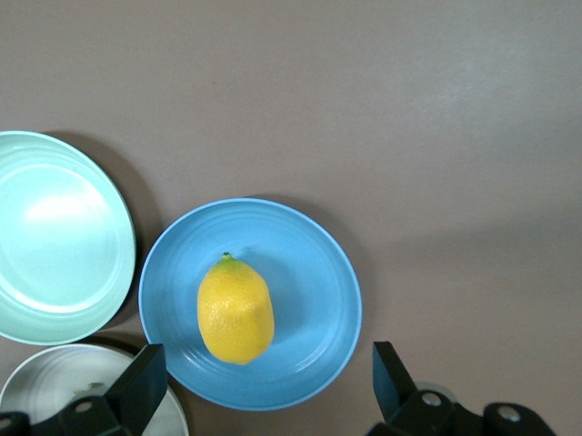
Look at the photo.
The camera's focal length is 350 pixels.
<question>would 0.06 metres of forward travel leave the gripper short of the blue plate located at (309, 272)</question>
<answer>yes</answer>
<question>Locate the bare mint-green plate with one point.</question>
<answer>(55, 236)</answer>
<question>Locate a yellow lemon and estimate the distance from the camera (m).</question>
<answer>(235, 312), 0.267 metres</answer>
